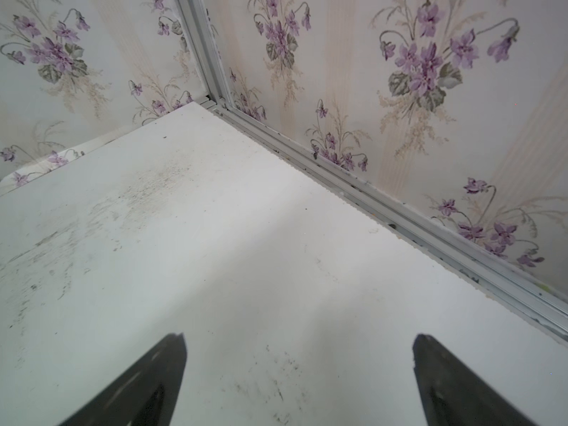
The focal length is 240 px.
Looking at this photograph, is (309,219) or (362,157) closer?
(309,219)

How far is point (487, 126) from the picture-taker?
22.3cm

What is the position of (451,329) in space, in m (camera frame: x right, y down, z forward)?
(0.128, 0.083, 0.177)

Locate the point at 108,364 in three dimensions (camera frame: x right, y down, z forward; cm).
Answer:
(-14.0, 11.3, 19.7)

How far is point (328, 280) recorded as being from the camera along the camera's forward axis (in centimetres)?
21.5

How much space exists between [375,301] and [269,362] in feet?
0.315

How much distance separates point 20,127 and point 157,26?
282 mm

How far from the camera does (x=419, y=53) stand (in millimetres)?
234

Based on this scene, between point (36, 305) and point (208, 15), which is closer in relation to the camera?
point (36, 305)

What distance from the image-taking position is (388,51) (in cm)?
25.4

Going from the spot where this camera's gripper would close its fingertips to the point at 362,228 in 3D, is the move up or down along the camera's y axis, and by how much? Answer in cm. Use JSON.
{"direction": "up", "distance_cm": 3.6}

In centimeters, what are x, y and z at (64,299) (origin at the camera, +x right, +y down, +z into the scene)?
(-21.2, 7.9, 24.0)

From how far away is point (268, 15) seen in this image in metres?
0.350

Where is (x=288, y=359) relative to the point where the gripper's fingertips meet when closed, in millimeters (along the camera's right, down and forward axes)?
(-1, 52, 85)

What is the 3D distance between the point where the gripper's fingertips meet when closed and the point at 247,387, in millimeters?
107

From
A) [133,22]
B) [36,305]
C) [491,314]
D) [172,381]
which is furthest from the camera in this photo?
[133,22]

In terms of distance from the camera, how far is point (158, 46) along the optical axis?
1.569 ft

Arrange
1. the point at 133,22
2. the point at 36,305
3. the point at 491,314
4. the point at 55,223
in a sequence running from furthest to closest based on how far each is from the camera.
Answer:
the point at 133,22, the point at 55,223, the point at 36,305, the point at 491,314

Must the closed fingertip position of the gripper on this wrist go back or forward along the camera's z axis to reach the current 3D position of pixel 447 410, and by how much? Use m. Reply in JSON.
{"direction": "back", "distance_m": 0.020}

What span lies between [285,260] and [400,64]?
0.754ft

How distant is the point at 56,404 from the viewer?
7.26 inches

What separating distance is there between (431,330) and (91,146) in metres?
0.576

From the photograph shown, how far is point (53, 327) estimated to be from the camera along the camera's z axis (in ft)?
0.733

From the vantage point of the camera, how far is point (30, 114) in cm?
40.7

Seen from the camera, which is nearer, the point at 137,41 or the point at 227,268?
the point at 227,268

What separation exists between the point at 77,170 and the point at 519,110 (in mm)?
553

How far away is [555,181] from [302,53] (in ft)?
1.040
